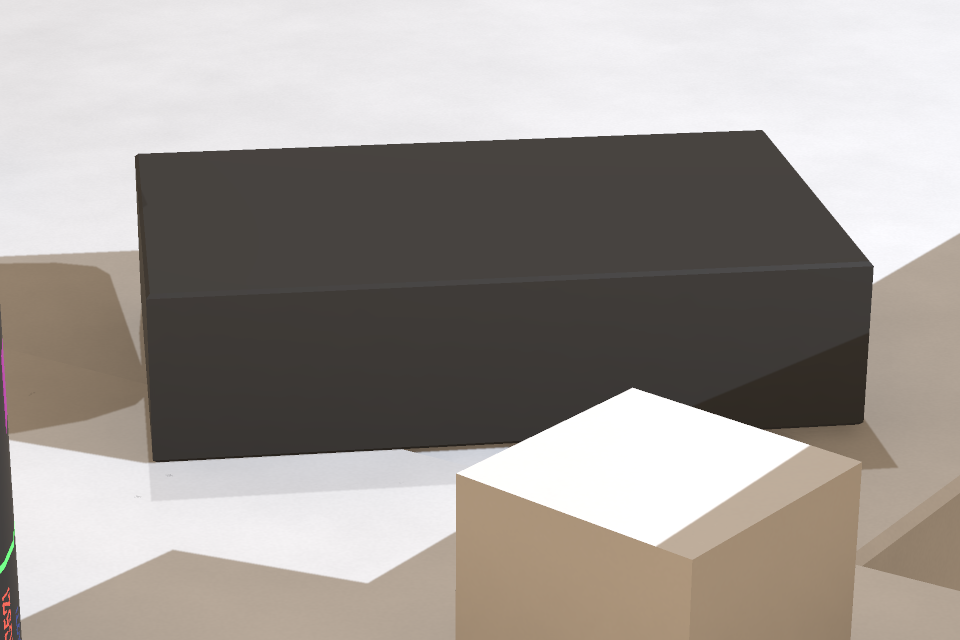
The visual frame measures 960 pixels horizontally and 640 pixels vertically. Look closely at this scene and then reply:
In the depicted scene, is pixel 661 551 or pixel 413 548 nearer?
pixel 661 551

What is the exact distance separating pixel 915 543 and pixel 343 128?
10.76 inches

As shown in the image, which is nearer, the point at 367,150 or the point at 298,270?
the point at 298,270

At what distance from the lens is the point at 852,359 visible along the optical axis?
53.5 centimetres

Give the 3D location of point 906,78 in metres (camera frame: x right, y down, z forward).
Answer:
(0.126, -0.072, 0.782)

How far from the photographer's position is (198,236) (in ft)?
1.770

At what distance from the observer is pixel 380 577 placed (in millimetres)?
476

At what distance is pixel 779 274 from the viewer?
0.526 meters

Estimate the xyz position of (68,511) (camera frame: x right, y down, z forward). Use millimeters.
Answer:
(-78, 36, 501)

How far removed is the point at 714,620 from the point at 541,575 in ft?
0.094

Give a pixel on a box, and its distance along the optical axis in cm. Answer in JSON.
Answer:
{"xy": [488, 291], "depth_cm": 51.8}

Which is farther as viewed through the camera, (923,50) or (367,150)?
(923,50)

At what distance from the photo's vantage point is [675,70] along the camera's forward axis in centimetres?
78.8

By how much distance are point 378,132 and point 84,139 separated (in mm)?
80

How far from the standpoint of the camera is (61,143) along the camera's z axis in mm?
718

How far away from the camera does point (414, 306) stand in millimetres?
517

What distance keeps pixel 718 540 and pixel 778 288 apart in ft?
0.476

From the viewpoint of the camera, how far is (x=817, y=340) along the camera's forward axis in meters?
0.532
